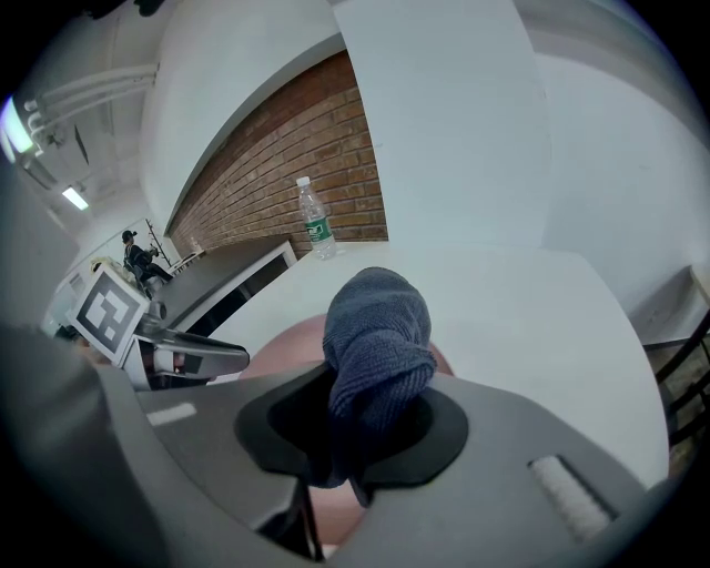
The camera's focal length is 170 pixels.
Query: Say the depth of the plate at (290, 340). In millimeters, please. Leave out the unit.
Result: 227
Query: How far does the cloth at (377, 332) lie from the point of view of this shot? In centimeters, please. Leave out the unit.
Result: 8
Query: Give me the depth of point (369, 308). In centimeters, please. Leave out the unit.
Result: 9
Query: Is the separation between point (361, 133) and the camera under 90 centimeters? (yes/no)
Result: Yes
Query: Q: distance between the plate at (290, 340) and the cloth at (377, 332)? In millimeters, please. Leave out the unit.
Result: 194
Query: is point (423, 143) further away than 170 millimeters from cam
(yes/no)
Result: Yes
